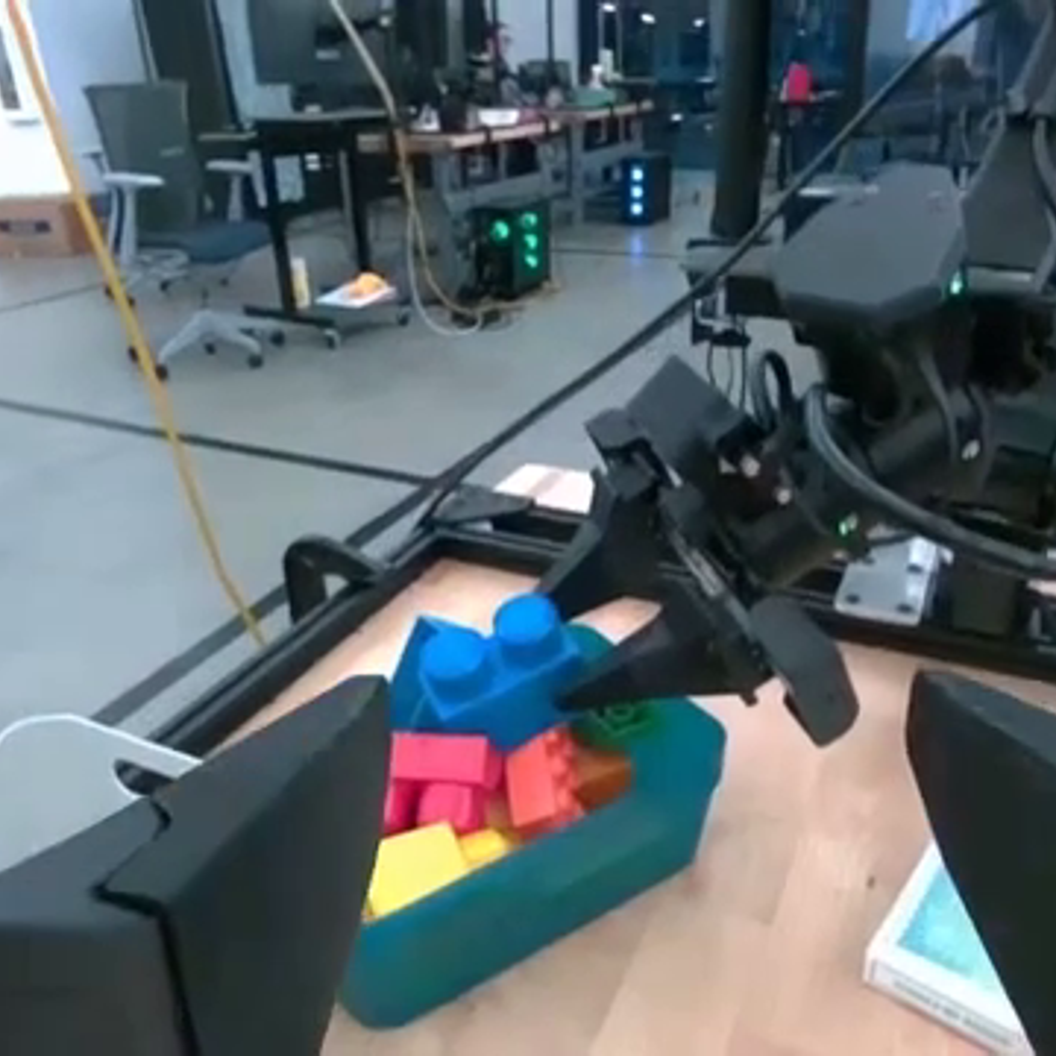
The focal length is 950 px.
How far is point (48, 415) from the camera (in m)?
3.61
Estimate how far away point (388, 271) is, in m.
4.89
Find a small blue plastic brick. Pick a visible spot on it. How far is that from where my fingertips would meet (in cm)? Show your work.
Where the fingertips would meet: at (644, 703), depth ~ 11.0 cm
Small blue plastic brick: at (494, 679), depth ~ 38.9 cm
Forward = object depth - fingertip depth = 38.9 - 11.0 = 27.9 cm
Right of the fingertips ~ -3.5 cm
Down from the fingertips ~ 3.9 cm
Distance = sqrt(forward**2 + right**2 + down**2) = sqrt(27.9**2 + (-3.5)**2 + 3.9**2) = 28.4 cm
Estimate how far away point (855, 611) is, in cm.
57.6
